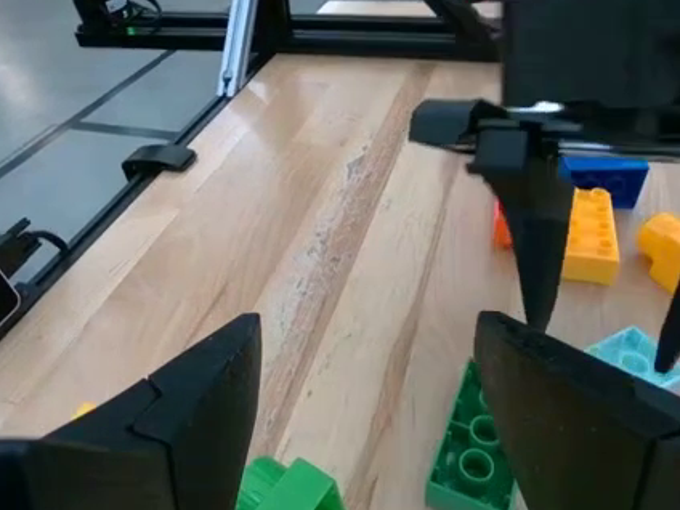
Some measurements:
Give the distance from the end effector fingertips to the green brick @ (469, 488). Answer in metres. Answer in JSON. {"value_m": 0.126}
